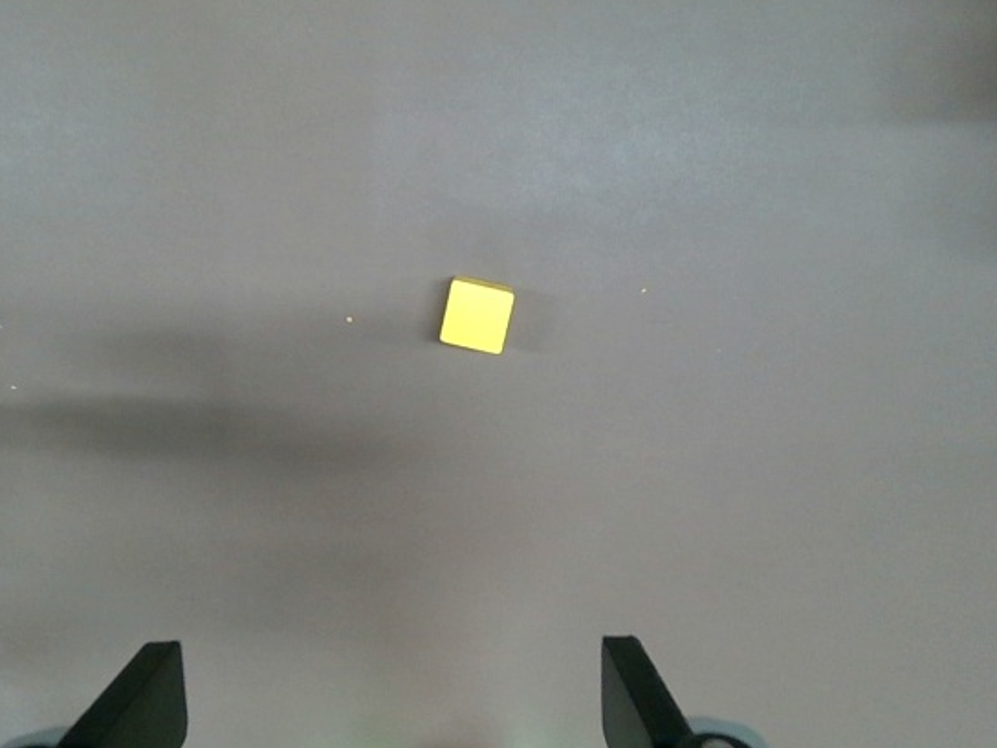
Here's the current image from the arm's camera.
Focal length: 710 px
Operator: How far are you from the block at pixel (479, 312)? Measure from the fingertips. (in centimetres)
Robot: Roughly 40.6 cm
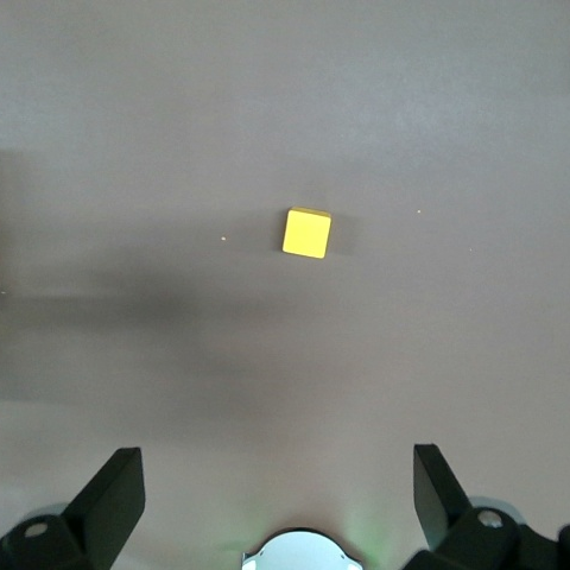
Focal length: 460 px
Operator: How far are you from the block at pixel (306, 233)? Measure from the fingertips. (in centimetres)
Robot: Roughly 38.6 cm
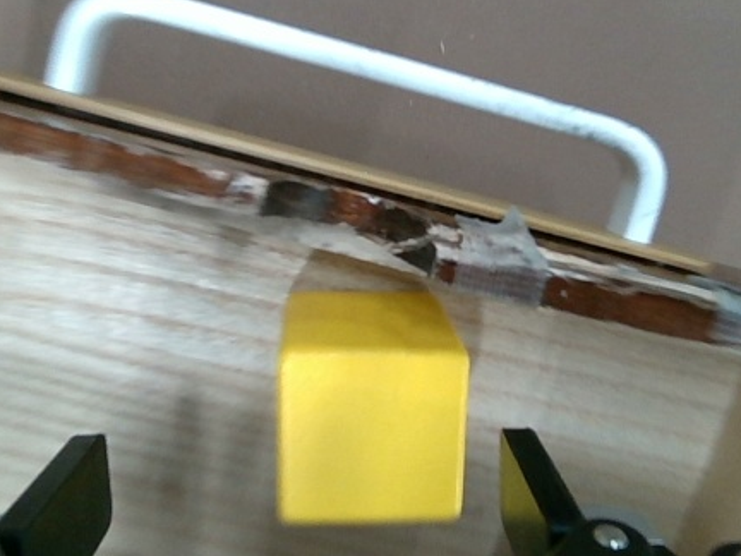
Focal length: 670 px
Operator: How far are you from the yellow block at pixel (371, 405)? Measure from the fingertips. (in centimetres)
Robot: Roughly 2.6 cm
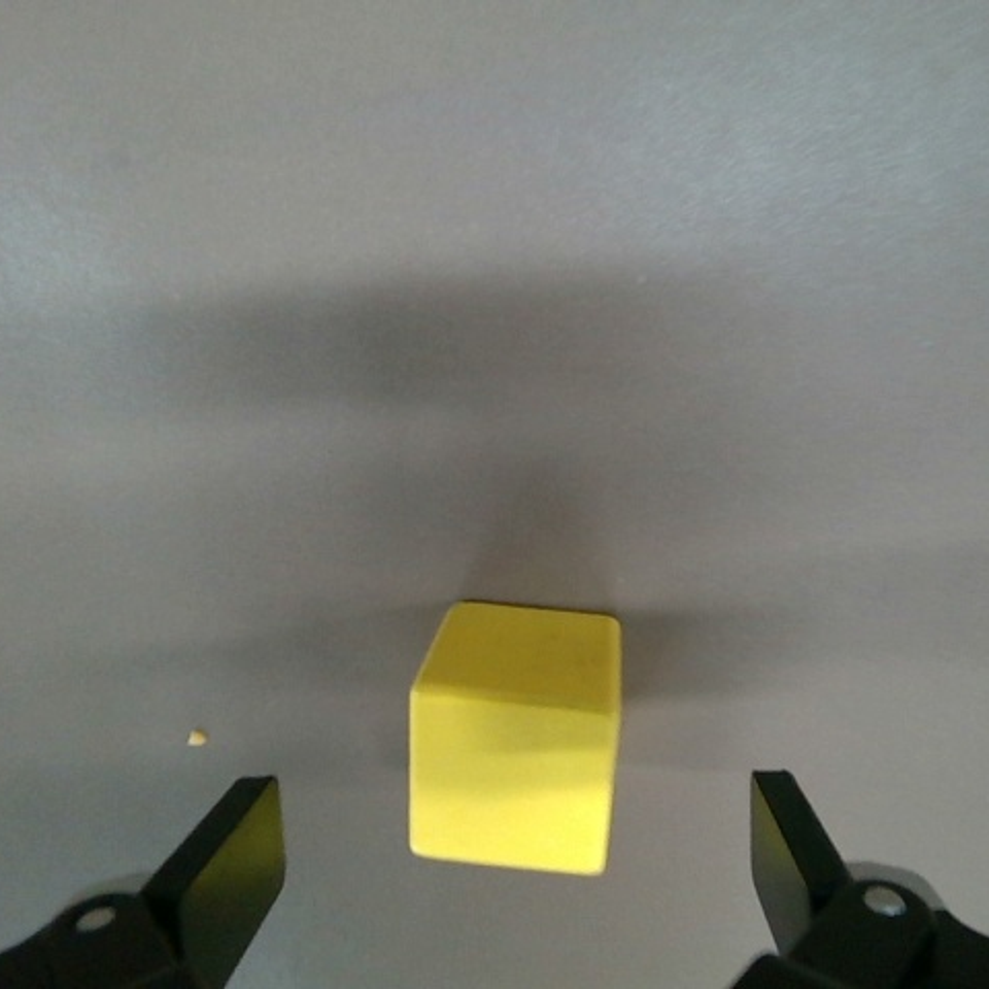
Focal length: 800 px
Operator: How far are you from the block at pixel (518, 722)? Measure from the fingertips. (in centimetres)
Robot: Roughly 2.8 cm
